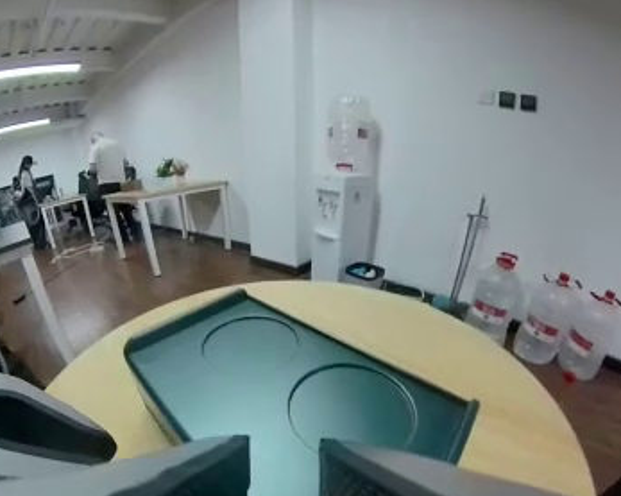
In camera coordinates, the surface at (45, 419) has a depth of 3.6 inches.
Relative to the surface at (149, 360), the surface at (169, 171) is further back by 80.8 inches.
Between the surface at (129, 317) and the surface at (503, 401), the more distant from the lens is the surface at (129, 317).
